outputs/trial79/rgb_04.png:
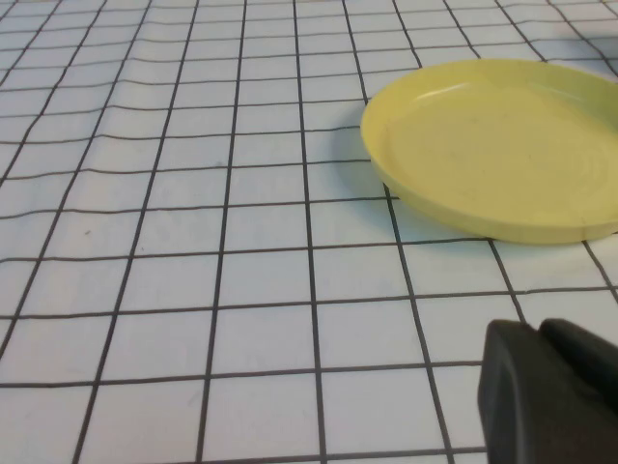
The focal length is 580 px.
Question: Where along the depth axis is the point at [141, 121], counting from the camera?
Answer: The point at [141, 121] has a depth from the camera of 0.418 m.

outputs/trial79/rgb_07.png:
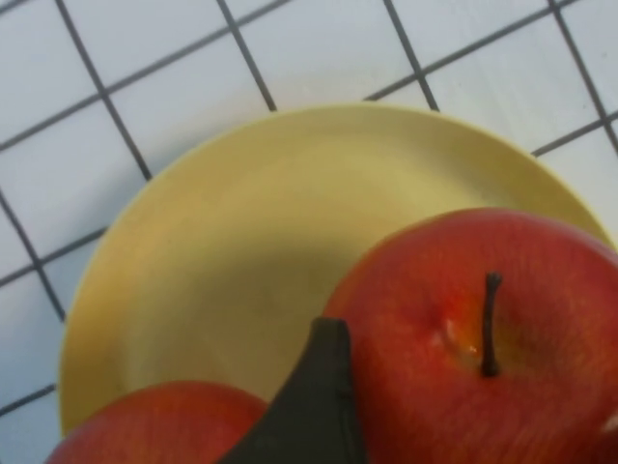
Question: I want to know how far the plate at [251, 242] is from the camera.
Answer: Relative to the camera, the plate at [251, 242] sits at a depth of 0.203 m.

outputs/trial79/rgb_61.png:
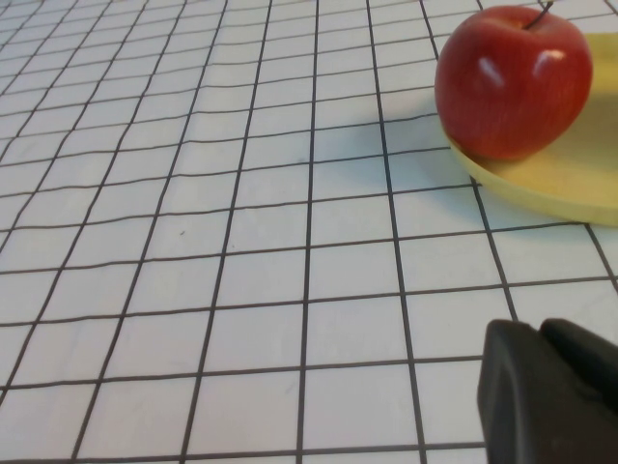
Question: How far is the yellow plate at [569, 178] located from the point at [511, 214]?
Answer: The segment joining the yellow plate at [569, 178] and the point at [511, 214] has a length of 0.042 m.

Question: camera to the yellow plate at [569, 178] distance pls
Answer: By my estimate, the yellow plate at [569, 178] is 0.323 m from the camera.

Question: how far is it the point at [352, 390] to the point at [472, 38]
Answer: Going straight from the point at [352, 390] to the point at [472, 38] covers 0.189 m.

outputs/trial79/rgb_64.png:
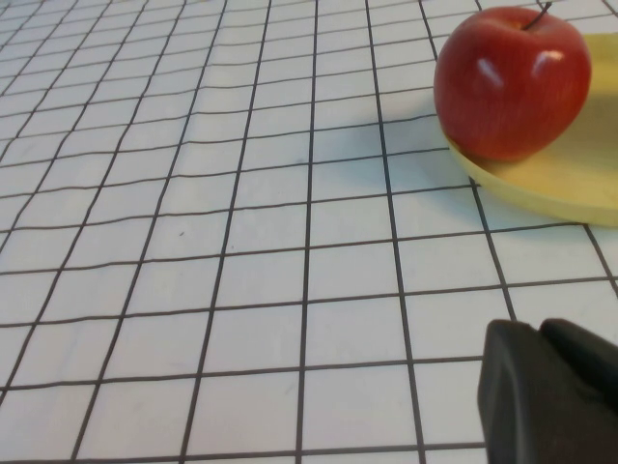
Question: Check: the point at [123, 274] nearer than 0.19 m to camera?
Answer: nope

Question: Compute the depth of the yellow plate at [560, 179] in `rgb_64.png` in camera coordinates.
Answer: The yellow plate at [560, 179] in `rgb_64.png` has a depth from the camera of 0.324 m.

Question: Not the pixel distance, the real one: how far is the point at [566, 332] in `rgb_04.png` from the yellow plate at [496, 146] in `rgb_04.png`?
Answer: Between the point at [566, 332] in `rgb_04.png` and the yellow plate at [496, 146] in `rgb_04.png`, the distance is 0.286 m.

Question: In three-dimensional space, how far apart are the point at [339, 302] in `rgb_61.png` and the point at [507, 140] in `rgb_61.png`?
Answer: distance from the point at [339, 302] in `rgb_61.png` to the point at [507, 140] in `rgb_61.png` is roughly 0.125 m

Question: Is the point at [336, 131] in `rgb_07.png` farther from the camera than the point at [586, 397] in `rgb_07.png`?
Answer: yep

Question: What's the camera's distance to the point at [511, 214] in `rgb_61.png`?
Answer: The point at [511, 214] in `rgb_61.png` lies at roughly 0.312 m from the camera.

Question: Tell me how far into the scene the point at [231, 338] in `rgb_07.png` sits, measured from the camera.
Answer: Measured from the camera, the point at [231, 338] in `rgb_07.png` is 0.206 m away.

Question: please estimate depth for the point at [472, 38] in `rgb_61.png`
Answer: From where the picture was taken, the point at [472, 38] in `rgb_61.png` is about 0.304 m away.

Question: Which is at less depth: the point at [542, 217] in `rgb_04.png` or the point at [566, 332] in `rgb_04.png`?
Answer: Comparing the point at [542, 217] in `rgb_04.png` and the point at [566, 332] in `rgb_04.png`, the smaller distance from the camera belongs to the point at [566, 332] in `rgb_04.png`.

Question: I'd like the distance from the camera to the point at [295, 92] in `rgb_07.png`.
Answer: The point at [295, 92] in `rgb_07.png` has a depth from the camera of 0.202 m.

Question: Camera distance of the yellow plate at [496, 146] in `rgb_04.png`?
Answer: From the lens, the yellow plate at [496, 146] in `rgb_04.png` is about 0.370 m away.

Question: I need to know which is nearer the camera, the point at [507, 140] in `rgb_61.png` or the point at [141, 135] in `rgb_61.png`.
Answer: In the comparison between the point at [507, 140] in `rgb_61.png` and the point at [141, 135] in `rgb_61.png`, the closer to the camera is the point at [507, 140] in `rgb_61.png`.

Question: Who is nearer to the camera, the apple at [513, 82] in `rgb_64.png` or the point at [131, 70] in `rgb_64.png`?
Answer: Between the apple at [513, 82] in `rgb_64.png` and the point at [131, 70] in `rgb_64.png`, the one that comes first in depth is the apple at [513, 82] in `rgb_64.png`.

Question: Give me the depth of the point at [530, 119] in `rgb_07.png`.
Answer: The distance between the lens and the point at [530, 119] in `rgb_07.png` is 0.197 m.

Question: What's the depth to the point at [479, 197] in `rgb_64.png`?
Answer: The image puts the point at [479, 197] in `rgb_64.png` at a depth of 0.327 m.

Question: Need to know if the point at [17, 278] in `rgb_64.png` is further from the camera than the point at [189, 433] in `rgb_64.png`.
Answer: yep

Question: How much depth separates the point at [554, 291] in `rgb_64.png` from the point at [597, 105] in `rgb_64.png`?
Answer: The range offset of the point at [597, 105] in `rgb_64.png` beyond the point at [554, 291] in `rgb_64.png` is 0.096 m.

